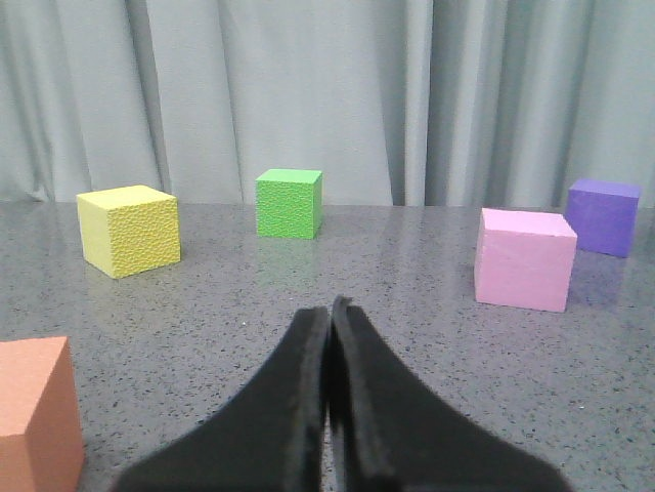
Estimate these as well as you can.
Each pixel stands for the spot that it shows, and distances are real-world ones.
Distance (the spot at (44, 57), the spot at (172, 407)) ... 0.50 meters
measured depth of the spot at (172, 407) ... 0.26 meters
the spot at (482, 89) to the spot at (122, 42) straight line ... 0.44 meters
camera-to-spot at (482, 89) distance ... 0.64 meters
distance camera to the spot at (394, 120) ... 0.65 meters
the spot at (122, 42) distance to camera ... 0.59 meters
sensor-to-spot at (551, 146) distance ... 0.66 meters
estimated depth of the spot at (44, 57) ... 0.59 meters
